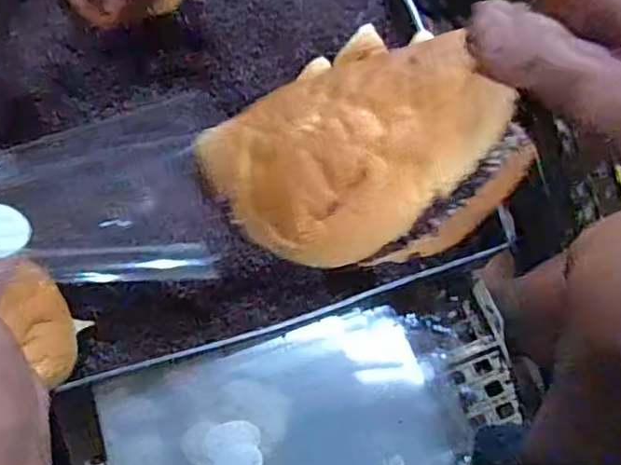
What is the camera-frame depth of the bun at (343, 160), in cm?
25.1
